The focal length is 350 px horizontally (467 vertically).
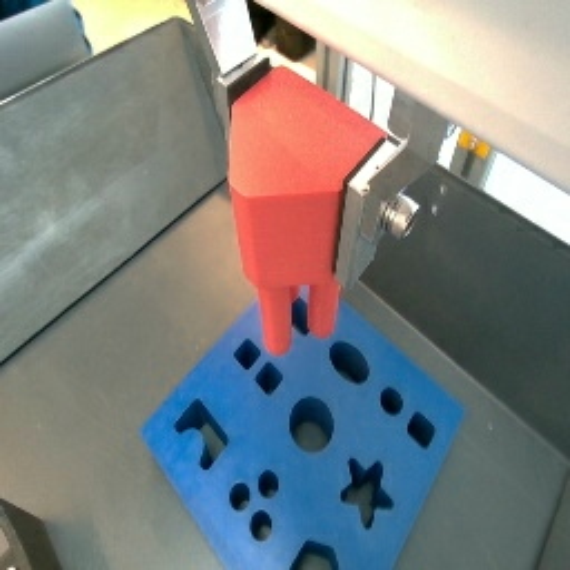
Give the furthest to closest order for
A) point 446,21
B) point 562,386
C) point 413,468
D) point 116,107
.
point 116,107 → point 562,386 → point 413,468 → point 446,21

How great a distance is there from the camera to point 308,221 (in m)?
0.116

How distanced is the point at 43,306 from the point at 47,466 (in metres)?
0.161

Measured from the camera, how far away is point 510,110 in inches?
2.38

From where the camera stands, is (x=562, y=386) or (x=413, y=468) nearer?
(x=413, y=468)

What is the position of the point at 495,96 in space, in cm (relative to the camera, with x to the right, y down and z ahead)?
(3.9, -2.5, 6.1)

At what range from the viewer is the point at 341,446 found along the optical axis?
32.5 centimetres

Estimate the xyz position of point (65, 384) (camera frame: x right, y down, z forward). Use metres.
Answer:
(-0.258, 0.090, 0.418)

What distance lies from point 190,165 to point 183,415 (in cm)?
32.2

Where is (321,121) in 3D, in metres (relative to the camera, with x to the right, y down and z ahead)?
(0.015, -0.043, 0.122)

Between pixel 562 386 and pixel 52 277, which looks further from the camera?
pixel 52 277

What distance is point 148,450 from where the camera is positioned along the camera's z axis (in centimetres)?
37.8

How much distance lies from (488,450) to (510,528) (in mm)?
56

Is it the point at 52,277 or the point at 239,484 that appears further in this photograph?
the point at 52,277

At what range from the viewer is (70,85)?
0.468 metres

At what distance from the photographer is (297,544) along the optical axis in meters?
0.288

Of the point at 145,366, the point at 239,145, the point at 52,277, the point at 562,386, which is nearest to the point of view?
the point at 239,145

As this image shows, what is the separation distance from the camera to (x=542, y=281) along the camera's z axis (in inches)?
12.47

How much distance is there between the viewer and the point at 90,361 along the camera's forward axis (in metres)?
0.431

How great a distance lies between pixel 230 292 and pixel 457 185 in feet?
0.952

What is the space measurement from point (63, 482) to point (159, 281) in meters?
0.212

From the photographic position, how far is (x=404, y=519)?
0.295 metres

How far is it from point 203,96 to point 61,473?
0.446m
